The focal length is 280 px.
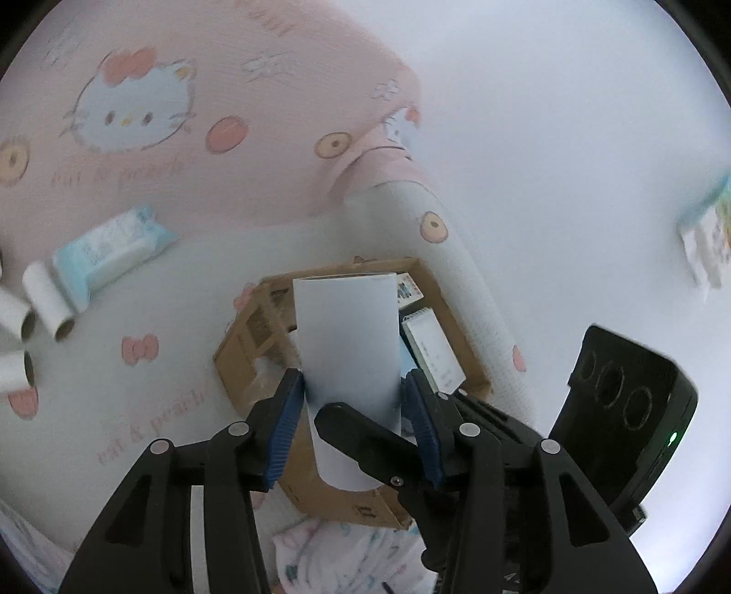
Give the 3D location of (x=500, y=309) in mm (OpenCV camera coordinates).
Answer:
(268, 12, 488)

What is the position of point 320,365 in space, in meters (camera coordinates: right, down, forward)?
(-0.016, 0.025, 0.110)

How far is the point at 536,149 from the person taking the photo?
0.45 meters

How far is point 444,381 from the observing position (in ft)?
1.25

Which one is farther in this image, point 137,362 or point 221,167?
point 221,167

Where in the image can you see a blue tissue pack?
(110, 251)

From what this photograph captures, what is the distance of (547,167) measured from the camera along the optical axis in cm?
44.9

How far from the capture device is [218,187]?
405 millimetres

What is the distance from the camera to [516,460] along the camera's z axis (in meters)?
0.06

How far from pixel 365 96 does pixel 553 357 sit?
25.66 inches

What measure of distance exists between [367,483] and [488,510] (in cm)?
8.5

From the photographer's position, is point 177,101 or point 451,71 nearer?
point 177,101

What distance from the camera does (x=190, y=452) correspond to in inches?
2.56

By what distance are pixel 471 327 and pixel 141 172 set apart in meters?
0.56

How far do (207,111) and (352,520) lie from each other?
554 millimetres

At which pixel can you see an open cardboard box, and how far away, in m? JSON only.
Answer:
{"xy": [238, 347], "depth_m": 0.271}

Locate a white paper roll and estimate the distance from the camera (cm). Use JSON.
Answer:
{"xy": [350, 352], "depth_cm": 10.7}

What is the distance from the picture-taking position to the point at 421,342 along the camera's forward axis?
389 millimetres

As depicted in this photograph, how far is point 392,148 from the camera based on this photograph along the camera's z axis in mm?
480

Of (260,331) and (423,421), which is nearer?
(423,421)
